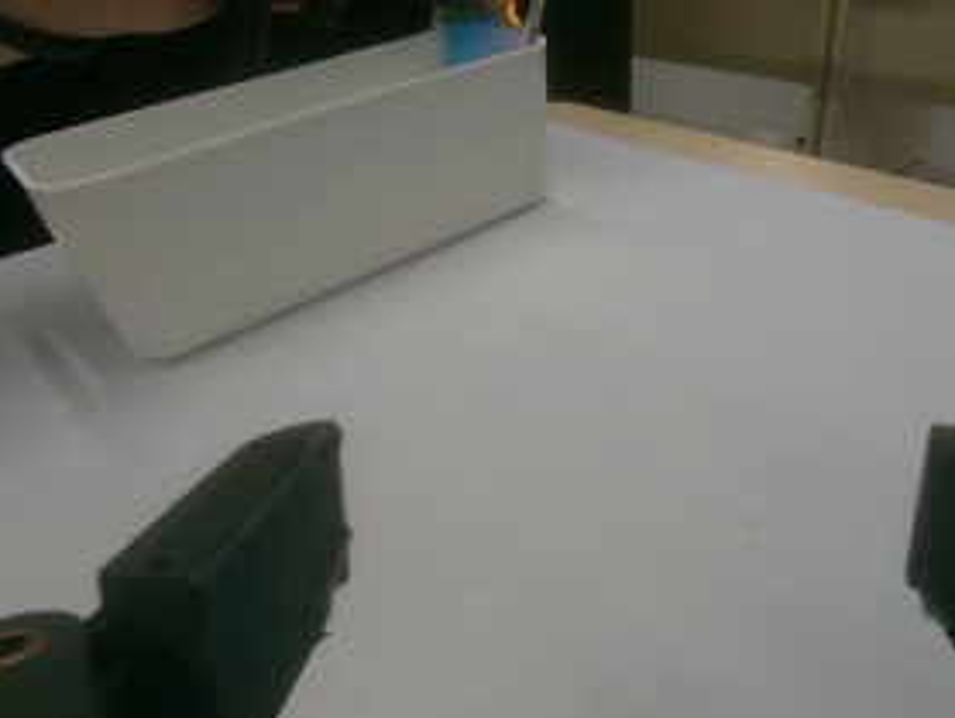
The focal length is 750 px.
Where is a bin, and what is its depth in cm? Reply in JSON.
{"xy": [297, 190], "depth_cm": 36.0}
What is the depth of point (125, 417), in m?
0.33
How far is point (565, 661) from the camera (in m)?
0.22
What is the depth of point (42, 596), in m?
0.25
